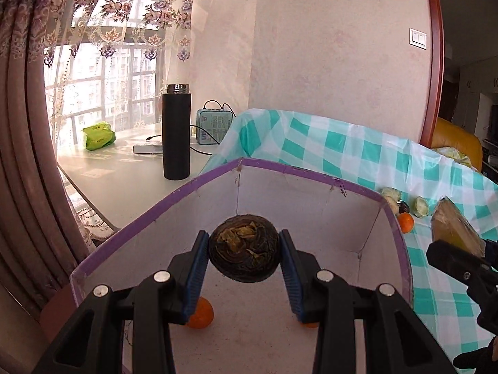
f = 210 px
Question: Pulled directly away from the camera, would the dark fruit at 244,245 lead the way ahead of the orange at 204,314?
Answer: no

Question: Suppose the arm on whichever side of the frame is closer handles the teal-and-white checked plastic cloth at 366,157. Is that the right-side arm?
Answer: yes

Question: With +z pointing forward from the camera, does the dark fruit at 244,245 have the greater z coordinate compared with the orange at 204,314?
Answer: no

